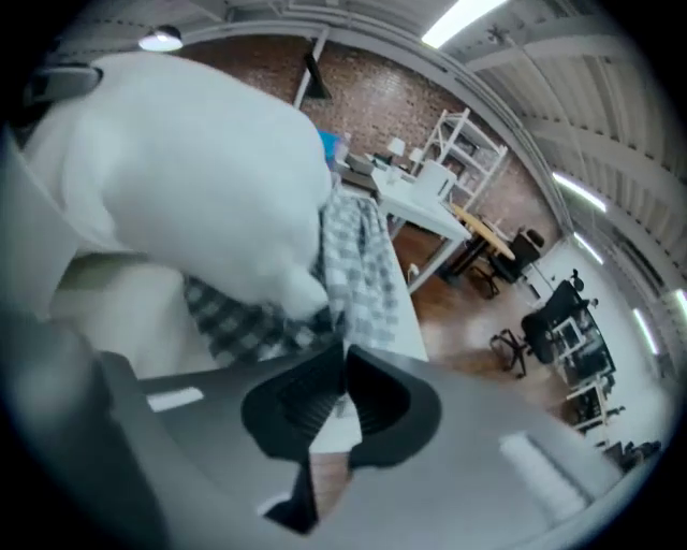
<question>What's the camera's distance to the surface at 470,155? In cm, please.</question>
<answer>215.1 centimeters</answer>
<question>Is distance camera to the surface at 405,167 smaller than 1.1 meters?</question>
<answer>no</answer>
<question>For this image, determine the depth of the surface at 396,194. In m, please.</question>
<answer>0.746 meters</answer>
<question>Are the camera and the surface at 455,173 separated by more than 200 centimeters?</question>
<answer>yes</answer>
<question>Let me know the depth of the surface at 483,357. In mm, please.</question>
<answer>1217 millimeters</answer>
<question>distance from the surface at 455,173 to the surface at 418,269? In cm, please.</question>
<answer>222.7 centimeters</answer>
